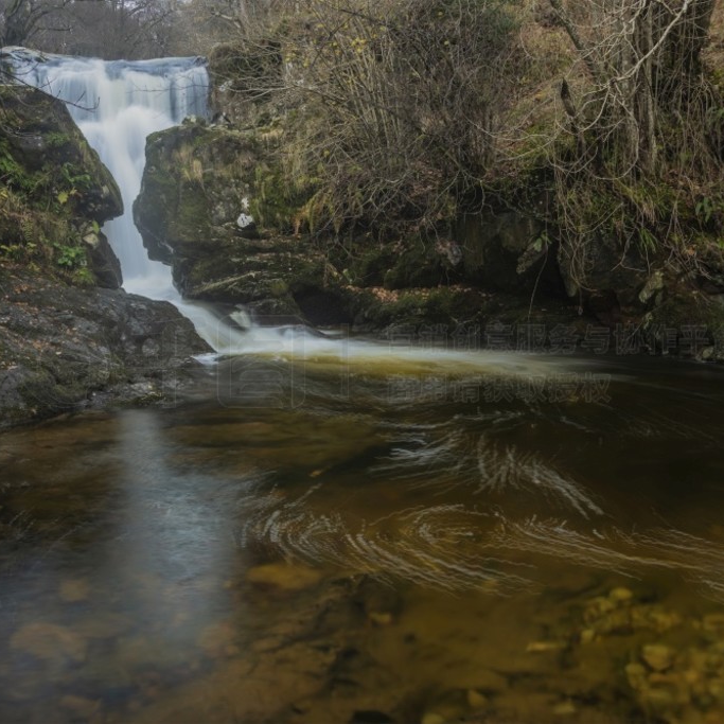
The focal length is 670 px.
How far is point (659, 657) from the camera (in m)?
2.744
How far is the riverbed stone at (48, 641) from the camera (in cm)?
293.4
